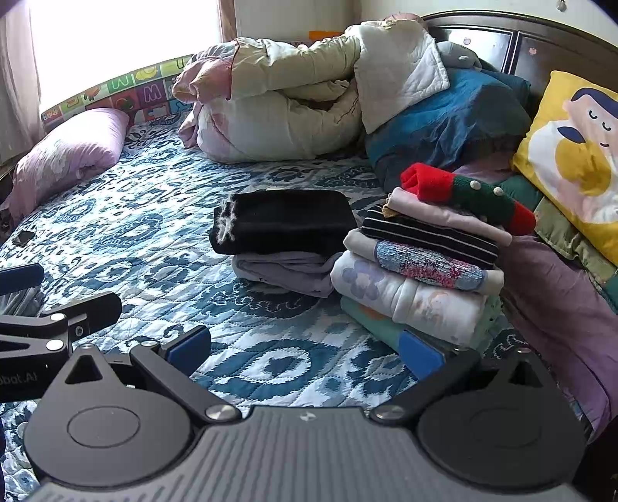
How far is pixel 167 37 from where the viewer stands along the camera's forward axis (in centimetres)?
114.2

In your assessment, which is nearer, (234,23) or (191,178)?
(191,178)

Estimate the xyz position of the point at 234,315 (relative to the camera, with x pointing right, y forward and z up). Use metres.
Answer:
(-0.111, 0.435, -0.084)

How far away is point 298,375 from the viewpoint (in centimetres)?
35.4

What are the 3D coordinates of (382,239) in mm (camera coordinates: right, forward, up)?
(100, 361, 29)

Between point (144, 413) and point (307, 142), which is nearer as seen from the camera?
point (144, 413)

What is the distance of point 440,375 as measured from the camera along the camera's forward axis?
70 millimetres

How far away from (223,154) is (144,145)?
714mm

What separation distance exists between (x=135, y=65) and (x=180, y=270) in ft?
4.981

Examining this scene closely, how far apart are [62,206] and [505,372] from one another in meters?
1.314

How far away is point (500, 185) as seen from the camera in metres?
0.476

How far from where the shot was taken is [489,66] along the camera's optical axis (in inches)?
23.57

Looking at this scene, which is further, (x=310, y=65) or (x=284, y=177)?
(x=284, y=177)

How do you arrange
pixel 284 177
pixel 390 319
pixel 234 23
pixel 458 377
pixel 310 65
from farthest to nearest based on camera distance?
pixel 234 23 > pixel 284 177 > pixel 310 65 > pixel 390 319 > pixel 458 377

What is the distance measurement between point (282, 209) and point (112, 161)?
1.066 metres

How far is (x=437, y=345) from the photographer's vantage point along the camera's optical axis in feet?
0.323

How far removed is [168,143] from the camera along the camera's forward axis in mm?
1162

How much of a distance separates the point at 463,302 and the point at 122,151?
1560 millimetres

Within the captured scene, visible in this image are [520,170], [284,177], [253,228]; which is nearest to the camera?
[253,228]

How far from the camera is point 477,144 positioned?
1.648 feet

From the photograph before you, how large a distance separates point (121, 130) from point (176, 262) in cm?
120.2

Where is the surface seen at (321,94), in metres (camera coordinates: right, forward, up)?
(0.046, 0.701, 0.465)

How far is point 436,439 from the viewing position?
1.77 inches
